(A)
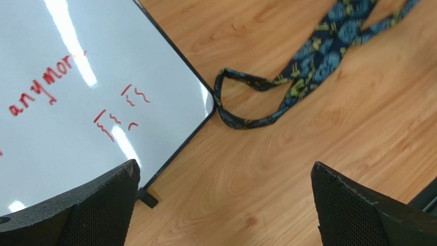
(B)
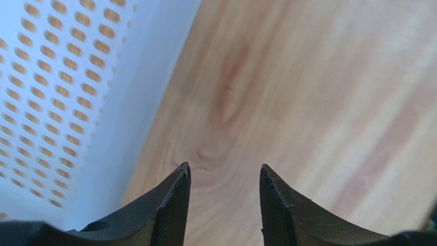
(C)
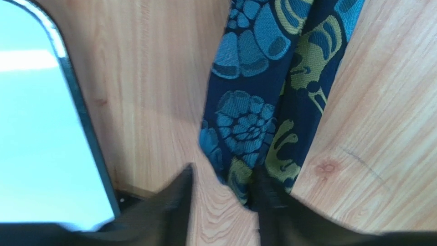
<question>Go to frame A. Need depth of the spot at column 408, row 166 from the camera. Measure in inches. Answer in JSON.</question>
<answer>{"estimate_in": 16.6}</answer>
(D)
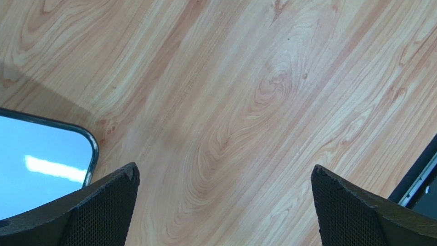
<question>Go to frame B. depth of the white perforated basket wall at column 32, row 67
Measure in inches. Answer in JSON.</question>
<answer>{"estimate_in": 7.8}</answer>
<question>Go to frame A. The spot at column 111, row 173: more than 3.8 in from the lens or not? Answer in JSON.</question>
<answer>{"estimate": true}</answer>
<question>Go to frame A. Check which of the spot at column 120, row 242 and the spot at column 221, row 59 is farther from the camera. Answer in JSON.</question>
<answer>{"estimate": "spot at column 221, row 59"}</answer>
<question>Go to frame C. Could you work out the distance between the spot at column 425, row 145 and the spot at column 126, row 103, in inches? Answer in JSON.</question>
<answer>{"estimate_in": 6.6}</answer>
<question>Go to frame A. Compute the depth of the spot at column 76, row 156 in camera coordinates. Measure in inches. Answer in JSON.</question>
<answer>{"estimate_in": 13.3}</answer>
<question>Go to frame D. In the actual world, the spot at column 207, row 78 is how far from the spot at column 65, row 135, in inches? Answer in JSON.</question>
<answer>{"estimate_in": 5.2}</answer>
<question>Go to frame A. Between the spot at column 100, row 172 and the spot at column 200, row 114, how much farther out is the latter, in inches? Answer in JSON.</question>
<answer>{"estimate_in": 2.3}</answer>
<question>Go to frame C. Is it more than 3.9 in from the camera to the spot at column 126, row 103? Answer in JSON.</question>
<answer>{"estimate": true}</answer>
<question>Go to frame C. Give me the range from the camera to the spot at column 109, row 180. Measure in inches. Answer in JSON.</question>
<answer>{"estimate_in": 7.6}</answer>
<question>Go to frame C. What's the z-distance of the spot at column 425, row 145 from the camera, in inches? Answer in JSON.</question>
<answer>{"estimate_in": 5.7}</answer>
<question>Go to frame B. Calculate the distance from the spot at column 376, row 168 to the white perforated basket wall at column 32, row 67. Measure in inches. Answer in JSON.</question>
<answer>{"estimate_in": 8.9}</answer>
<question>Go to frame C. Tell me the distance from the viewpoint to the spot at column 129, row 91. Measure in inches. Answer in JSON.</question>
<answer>{"estimate_in": 7.0}</answer>
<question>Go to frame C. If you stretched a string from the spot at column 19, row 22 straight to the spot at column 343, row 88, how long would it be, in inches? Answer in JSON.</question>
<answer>{"estimate_in": 5.9}</answer>
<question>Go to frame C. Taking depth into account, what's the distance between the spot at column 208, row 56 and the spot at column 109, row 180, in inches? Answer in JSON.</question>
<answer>{"estimate_in": 4.2}</answer>
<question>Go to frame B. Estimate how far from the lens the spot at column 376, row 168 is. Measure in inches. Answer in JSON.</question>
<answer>{"estimate_in": 6.7}</answer>
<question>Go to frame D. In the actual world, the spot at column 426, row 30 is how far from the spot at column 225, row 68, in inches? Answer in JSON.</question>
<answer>{"estimate_in": 7.8}</answer>
